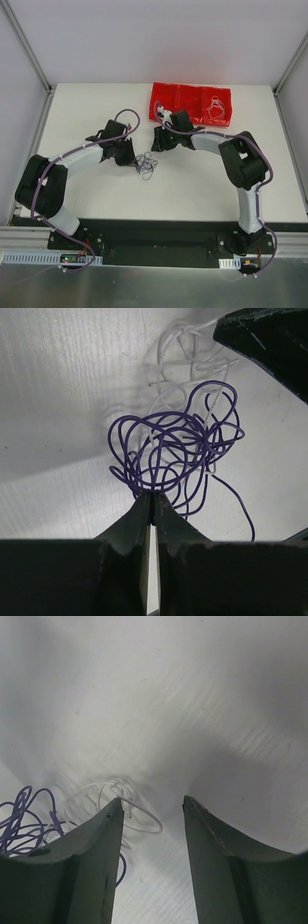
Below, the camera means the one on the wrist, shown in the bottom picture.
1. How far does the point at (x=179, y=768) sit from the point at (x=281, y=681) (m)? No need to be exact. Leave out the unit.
0.07
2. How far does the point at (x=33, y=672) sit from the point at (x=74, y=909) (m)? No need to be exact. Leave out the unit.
0.19
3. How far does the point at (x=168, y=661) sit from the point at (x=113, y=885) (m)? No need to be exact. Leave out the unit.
0.12
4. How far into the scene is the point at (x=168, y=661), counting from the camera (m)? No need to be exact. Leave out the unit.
0.15
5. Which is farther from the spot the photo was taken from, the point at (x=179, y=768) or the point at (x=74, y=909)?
point at (x=179, y=768)
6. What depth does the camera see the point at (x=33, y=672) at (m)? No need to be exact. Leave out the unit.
0.20
